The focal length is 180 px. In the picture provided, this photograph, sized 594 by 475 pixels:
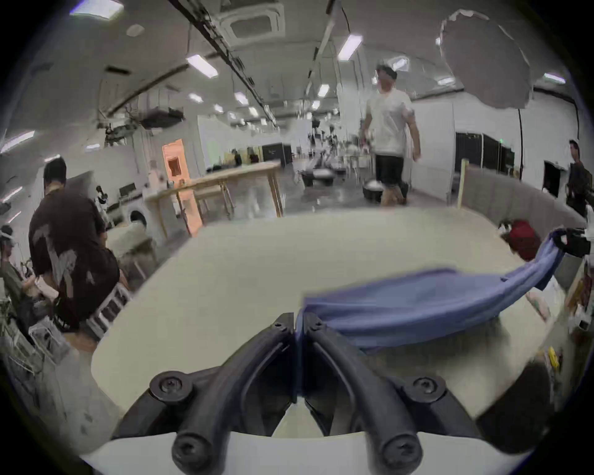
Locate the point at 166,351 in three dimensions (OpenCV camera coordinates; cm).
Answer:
(-35.3, 30.5, 32.2)

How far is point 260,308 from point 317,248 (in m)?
0.352

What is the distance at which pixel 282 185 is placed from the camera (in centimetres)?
457.1

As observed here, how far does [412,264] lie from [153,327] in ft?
2.974

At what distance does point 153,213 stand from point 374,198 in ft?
10.310

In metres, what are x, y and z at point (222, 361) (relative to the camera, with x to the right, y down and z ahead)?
(-0.172, 0.284, 0.318)

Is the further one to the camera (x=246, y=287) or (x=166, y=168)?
(x=166, y=168)

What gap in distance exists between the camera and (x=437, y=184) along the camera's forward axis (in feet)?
7.486

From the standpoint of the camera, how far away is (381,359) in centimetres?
28.6

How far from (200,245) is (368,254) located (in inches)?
33.67

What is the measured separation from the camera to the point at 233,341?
1.208 ft

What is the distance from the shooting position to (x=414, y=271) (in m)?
0.513

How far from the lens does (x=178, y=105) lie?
4495 mm

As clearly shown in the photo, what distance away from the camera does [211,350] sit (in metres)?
0.342

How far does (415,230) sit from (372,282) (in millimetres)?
492

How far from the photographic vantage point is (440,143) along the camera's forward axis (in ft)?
6.359

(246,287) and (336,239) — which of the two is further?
(336,239)

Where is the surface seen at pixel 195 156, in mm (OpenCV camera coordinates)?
(-3876, -3147, 5535)

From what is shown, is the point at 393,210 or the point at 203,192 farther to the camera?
the point at 203,192

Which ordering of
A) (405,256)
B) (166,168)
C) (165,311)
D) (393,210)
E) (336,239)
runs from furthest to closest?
1. (166,168)
2. (393,210)
3. (336,239)
4. (405,256)
5. (165,311)

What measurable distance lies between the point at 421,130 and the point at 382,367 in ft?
11.608

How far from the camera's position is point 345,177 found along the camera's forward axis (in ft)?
14.840

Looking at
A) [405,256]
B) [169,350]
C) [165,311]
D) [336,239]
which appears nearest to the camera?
[169,350]
